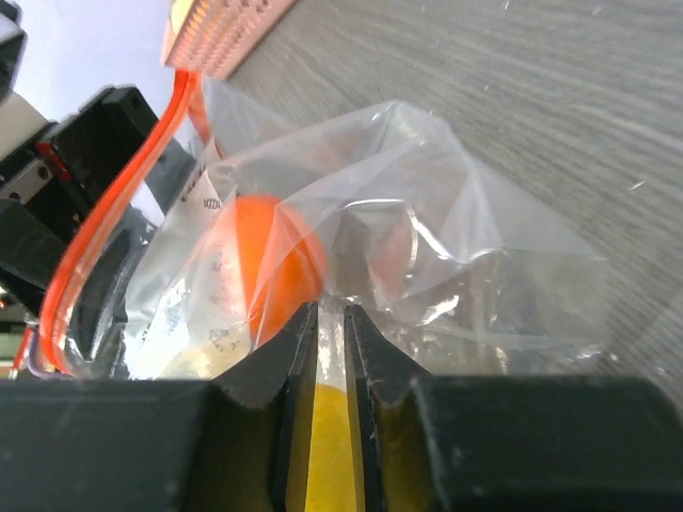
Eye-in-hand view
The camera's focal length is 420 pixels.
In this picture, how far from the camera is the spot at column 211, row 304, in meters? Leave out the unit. 0.159
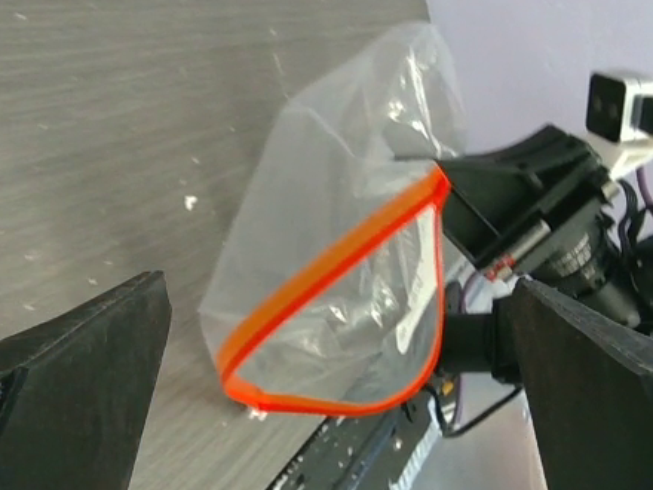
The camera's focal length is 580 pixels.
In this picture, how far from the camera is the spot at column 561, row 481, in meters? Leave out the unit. 0.115
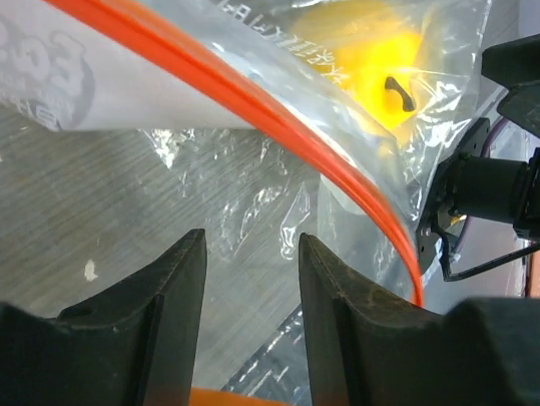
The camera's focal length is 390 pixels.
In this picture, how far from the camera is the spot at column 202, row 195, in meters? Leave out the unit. 0.198
